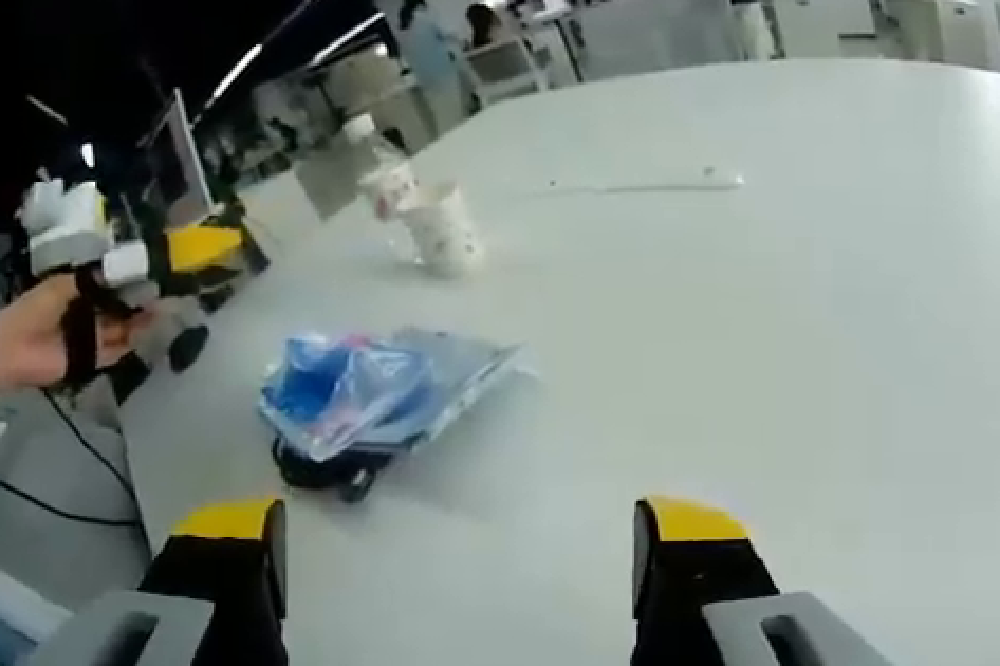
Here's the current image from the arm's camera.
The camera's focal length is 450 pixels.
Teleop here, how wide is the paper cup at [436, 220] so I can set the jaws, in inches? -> about 2.3 in
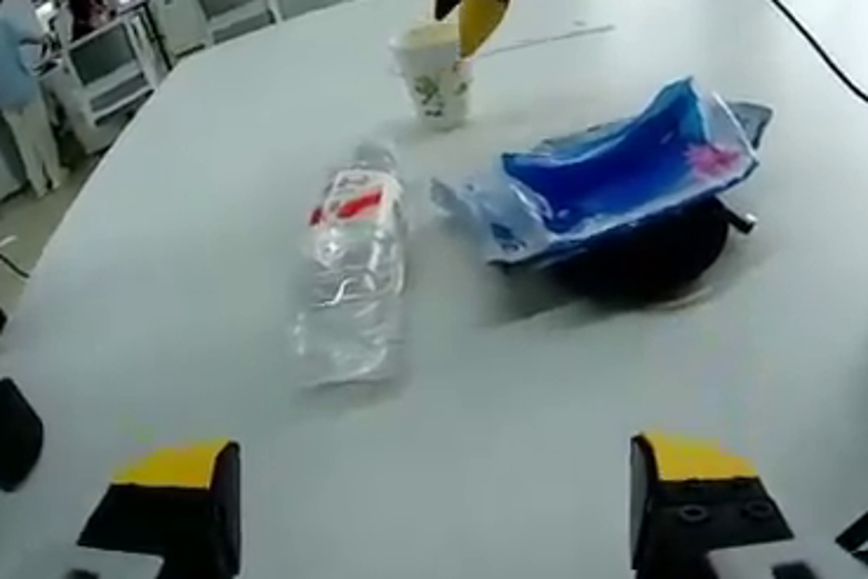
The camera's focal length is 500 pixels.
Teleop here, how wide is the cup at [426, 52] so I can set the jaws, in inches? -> about 2.2 in
